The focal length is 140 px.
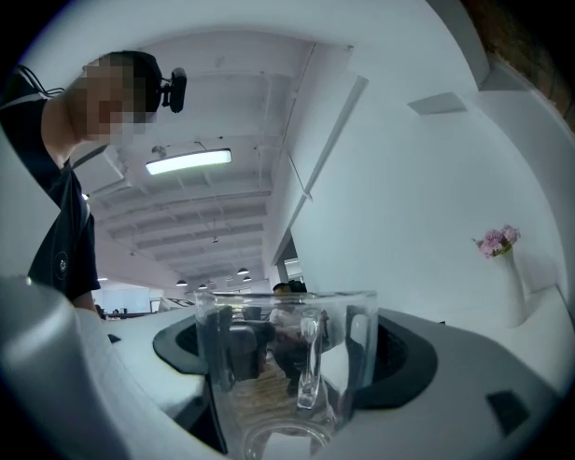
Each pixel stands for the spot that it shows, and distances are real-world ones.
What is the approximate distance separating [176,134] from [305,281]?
9.473 ft

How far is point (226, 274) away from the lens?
5681 millimetres

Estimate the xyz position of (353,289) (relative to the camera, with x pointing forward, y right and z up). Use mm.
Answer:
(1110, 574, -522)

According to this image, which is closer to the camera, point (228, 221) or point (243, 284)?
point (228, 221)

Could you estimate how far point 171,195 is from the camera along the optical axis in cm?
252.6

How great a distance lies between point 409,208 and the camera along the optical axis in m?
0.599

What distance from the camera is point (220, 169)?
2488 millimetres

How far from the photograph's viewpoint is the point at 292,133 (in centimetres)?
167.5

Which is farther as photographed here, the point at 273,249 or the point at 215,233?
the point at 215,233

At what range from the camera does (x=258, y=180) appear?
301.0 cm

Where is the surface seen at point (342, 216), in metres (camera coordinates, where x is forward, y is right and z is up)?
(1.165, 0.469, 0.113)

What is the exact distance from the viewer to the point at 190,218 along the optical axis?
3.626 metres

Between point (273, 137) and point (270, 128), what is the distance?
0.648 feet

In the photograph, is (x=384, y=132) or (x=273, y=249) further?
(x=273, y=249)

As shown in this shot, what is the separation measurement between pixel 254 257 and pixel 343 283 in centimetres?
498.1

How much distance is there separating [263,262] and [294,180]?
4652 millimetres

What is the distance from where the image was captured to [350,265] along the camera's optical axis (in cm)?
112.4
